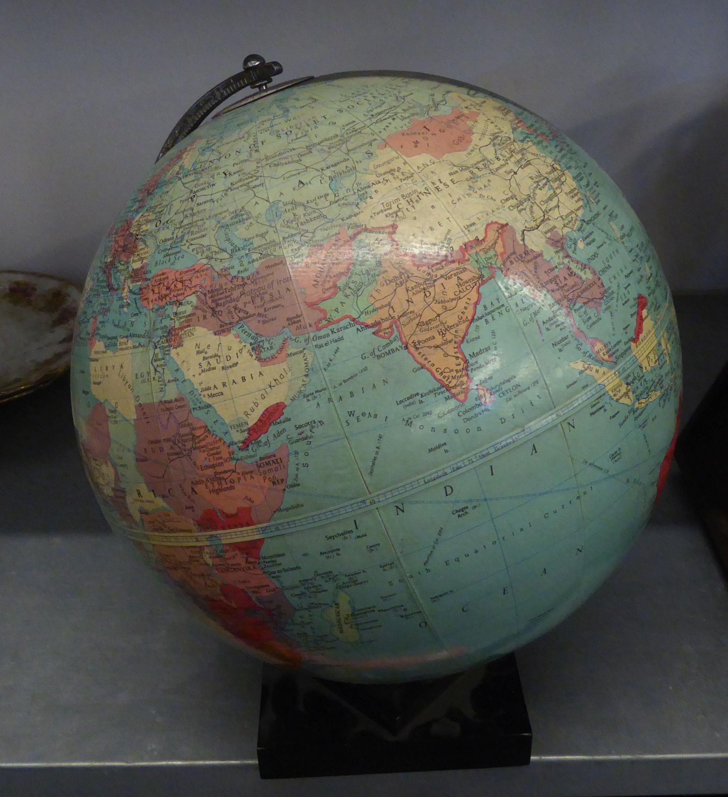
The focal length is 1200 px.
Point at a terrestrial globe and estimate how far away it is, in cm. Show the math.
Location: (378, 373)
Opposite edges: (163, 158), (593, 588)
Span in the image = √((593 - 163)² + (588 - 158)²) = 608 px
Physical span ≈ 27.6 cm
Distance = focal length × physical span / span in the image = 1200 × 27.6 / 608 = 54.5 cm
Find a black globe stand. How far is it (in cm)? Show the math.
Location: (392, 723)
Opposite edges: (258, 730), (526, 718)
Span in the image = √((526 - 258)² + (730 - 718)²) = 268 px
Physical span ≈ 14.6 cm
Distance = focal length × physical span / span in the image = 1200 × 14.6 / 268 = 65.4 cm
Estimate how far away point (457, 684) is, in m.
0.68
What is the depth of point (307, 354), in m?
0.52
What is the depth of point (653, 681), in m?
0.70
